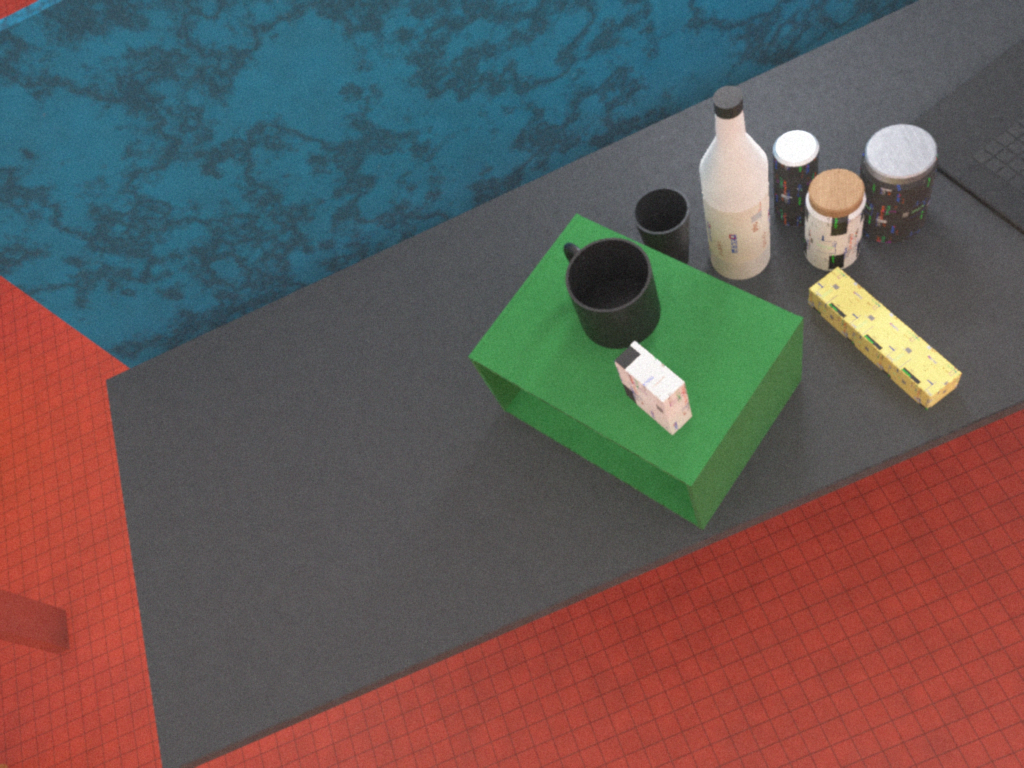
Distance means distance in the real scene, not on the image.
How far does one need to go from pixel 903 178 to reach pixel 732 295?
0.807 ft

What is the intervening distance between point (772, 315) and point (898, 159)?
25.4 centimetres

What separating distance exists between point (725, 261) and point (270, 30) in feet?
2.041

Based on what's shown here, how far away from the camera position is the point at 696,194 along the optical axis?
4.234ft

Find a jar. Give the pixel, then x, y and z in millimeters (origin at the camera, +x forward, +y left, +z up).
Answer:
(834, 219), at (1090, -375, 191)

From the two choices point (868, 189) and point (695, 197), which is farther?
point (695, 197)

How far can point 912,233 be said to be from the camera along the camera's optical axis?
116.7 cm

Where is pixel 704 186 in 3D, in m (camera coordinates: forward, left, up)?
(1.078, -0.221, 0.227)

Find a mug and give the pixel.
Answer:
(612, 286)

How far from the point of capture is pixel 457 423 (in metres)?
1.234

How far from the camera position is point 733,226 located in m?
1.112

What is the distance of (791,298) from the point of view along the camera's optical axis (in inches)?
46.75

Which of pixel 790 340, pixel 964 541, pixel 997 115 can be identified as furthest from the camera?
pixel 964 541

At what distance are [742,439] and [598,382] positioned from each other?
0.564 feet

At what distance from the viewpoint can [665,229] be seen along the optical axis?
1241mm

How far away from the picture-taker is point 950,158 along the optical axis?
47.27 inches

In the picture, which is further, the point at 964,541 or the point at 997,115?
the point at 964,541

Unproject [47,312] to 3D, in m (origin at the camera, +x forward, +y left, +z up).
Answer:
(2.814, 1.393, 0.214)

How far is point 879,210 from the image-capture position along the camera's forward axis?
1129 mm
